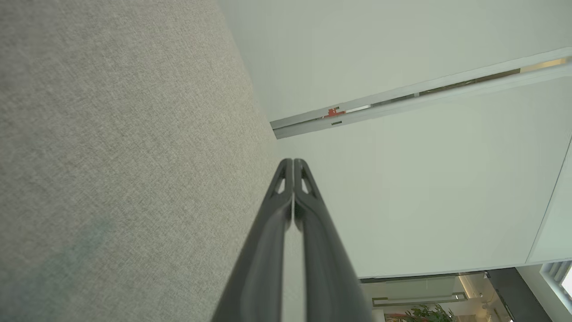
Of the two, the surface at (138, 175) and the surface at (468, 110), which is closest to the camera? The surface at (138, 175)
Give me the range from the camera to the surface at (471, 137). 71.6 cm
Estimate depth: the surface at (473, 26). 54.7 cm
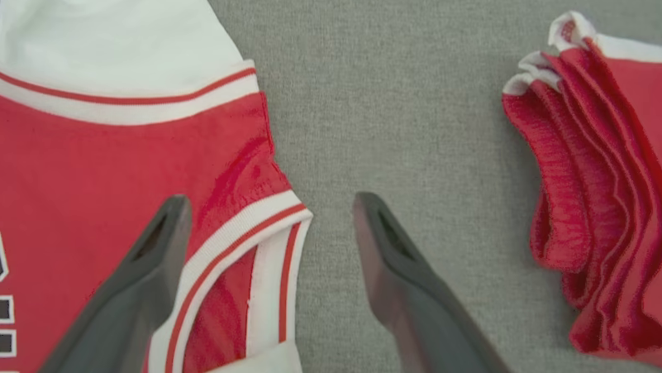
Of the two, the surface at (282, 227) and the surface at (431, 32), which is closest to the camera? The surface at (282, 227)
Give me the range from the camera to the surface at (75, 39). 20.5 cm
Estimate depth: the surface at (214, 308). 18.4 cm
